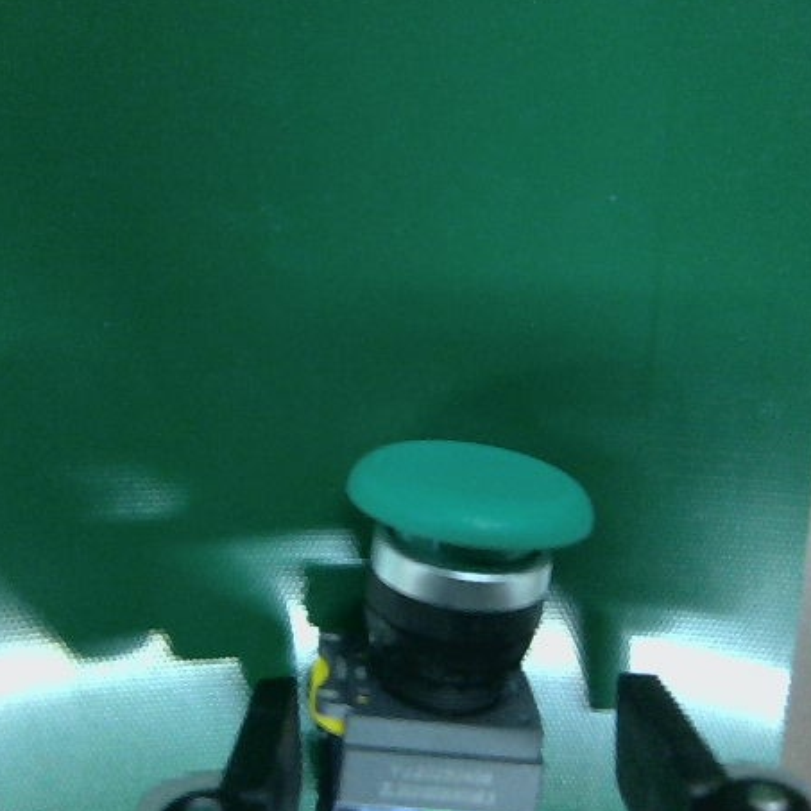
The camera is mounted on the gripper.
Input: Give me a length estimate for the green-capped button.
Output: 41 mm
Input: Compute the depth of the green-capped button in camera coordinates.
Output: 131 mm
